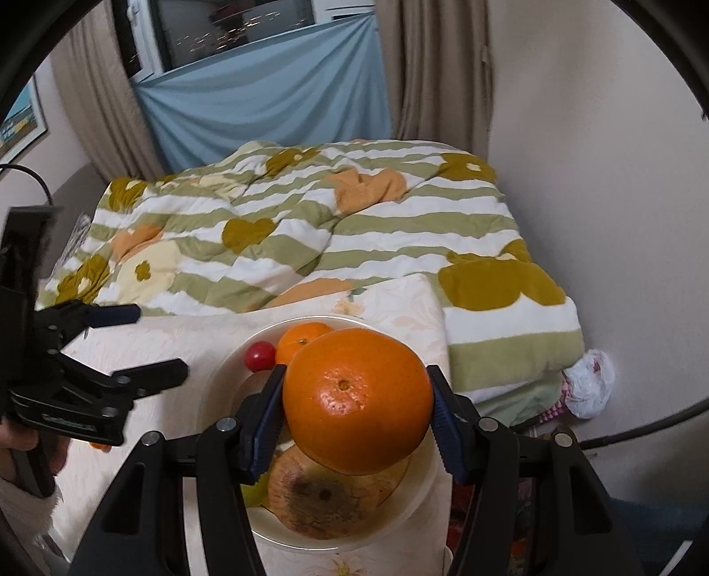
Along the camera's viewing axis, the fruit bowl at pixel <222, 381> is 21.6 centimeters out.
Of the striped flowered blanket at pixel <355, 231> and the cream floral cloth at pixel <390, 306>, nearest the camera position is the cream floral cloth.
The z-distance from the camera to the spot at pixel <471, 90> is 81.5 centimeters.
